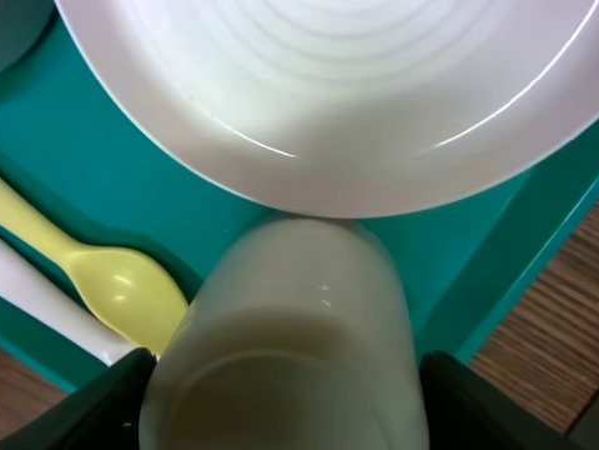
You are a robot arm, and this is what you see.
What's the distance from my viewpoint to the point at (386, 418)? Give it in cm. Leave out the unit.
7.5
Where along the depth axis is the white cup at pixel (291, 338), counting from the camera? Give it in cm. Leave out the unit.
7.6
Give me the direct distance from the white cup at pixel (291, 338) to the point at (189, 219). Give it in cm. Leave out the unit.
9.6
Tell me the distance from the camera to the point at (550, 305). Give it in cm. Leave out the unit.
15.4
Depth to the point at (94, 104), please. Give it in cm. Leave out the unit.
15.7
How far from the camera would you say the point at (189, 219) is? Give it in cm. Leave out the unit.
15.9
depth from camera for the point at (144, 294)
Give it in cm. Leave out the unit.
15.7
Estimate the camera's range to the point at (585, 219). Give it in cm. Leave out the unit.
14.8
